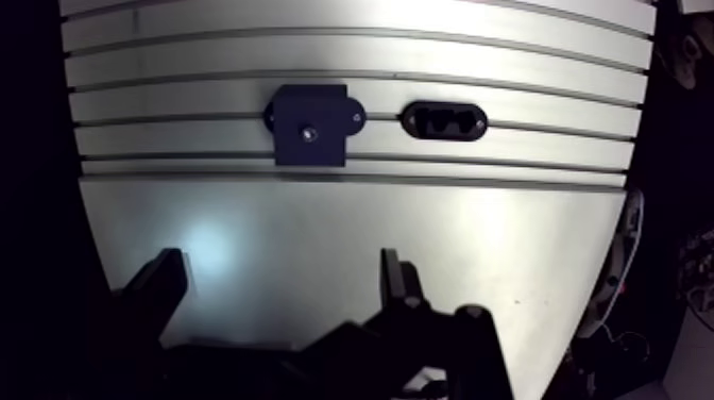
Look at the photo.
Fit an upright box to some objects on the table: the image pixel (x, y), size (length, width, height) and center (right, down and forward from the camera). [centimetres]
- black oval socket holder: [420, 119]; [10.4, 4.0, 3.6]; [10.2, -8.9, 45.3] cm

